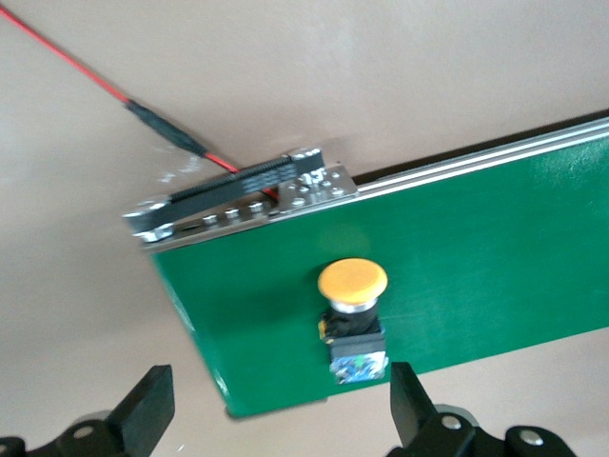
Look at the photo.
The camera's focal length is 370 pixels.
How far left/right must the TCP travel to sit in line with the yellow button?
Right by 3.7 cm
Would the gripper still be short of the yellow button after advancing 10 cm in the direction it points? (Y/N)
N
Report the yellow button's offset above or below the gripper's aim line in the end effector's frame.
Up by 2.8 cm
